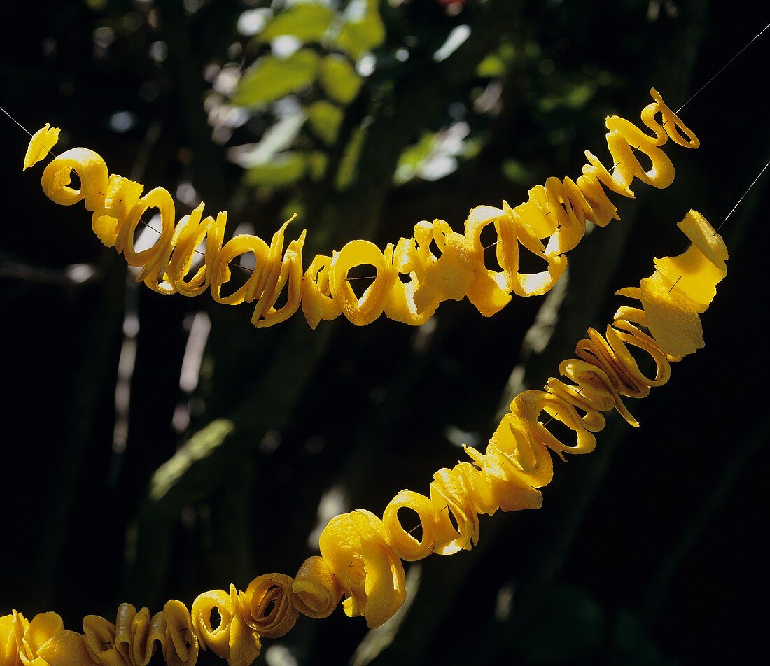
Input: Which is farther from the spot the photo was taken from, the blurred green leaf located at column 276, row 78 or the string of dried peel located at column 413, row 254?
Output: the blurred green leaf
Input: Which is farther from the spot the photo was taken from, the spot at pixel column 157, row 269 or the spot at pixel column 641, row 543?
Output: the spot at pixel column 641, row 543
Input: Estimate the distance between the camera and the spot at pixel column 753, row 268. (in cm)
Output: roughly 143 cm
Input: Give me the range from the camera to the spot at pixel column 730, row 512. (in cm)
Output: roughly 150 cm
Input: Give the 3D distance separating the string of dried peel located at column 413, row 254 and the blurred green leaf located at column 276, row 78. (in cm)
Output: roughly 49 cm
